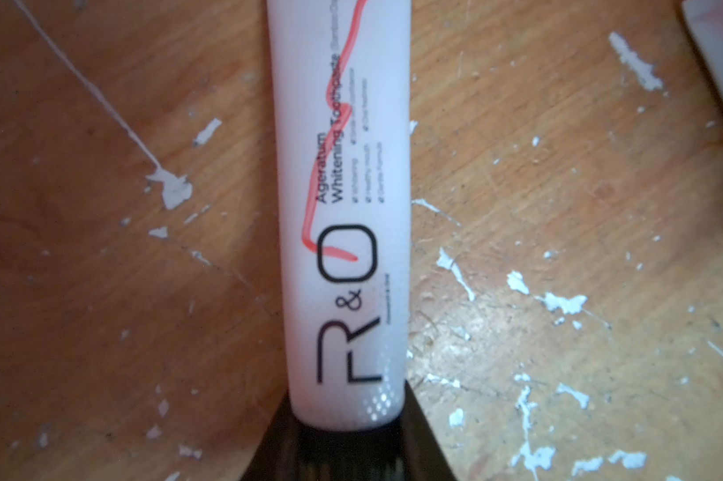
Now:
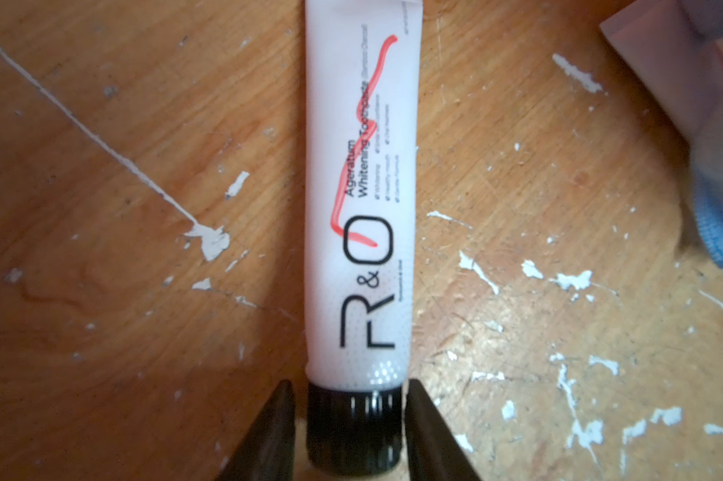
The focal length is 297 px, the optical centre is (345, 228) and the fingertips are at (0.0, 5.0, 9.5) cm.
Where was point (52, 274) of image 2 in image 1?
[10, 194]
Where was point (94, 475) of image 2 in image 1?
[42, 390]
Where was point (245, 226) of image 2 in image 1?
[210, 179]
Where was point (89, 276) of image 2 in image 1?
[47, 203]
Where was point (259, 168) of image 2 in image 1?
[233, 118]
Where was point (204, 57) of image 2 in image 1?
out of view
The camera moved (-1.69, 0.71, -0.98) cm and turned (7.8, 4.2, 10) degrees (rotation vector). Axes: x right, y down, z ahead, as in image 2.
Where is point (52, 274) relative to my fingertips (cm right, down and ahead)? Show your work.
Match in image 1: (10, 194)
Lens distortion: small
With the camera's turn undone = (10, 194) rotated by (-7.8, -4.2, -10) degrees = (-44, 300)
Parallax in x = -44 - 52 = -96 px
Pixels from centre = -44 - 345 = -389 px
Depth = (focal length * move right - pixels from centre * move ahead) / parallax = (297 * (-1.69) - (-389) * (-0.98)) / (-96) = (-501.93 - 381.22) / (-96) = -883.15 / (-96) = 9.2 cm
Right of the camera ≈ -9.2 cm
Down from the camera ≈ 1.3 cm
From the fingertips = (right, down, depth) - fingertips = (-9.2, 1.3, 9.2) - (0.0, 5.0, 9.5) = (-9.2, -3.7, -0.3) cm
Is that point where the fingertips would close? no
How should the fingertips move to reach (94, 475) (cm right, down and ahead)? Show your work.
Match in image 1: (42, 390)
Lens distortion: small
With the camera's turn undone = (42, 390) rotated by (-7.8, -4.2, -10) degrees = (0, 530)
Parallax in x = 0 - 94 = -94 px
Pixels from centre = 0 - 345 = -345 px
Depth = (focal length * move right - pixels from centre * move ahead) / parallax = (297 * (-1.69) - (-345) * (-0.98)) / (-94) = (-501.93 - 338.1) / (-94) = -840.03 / (-94) = 8.9 cm
Right of the camera ≈ -7.6 cm
Down from the camera ≈ 7.0 cm
From the fingertips = (right, down, depth) - fingertips = (-7.6, 7.0, 8.9) - (0.0, 5.0, 9.5) = (-7.6, 2.0, -0.6) cm
Is that point where the fingertips would close? no
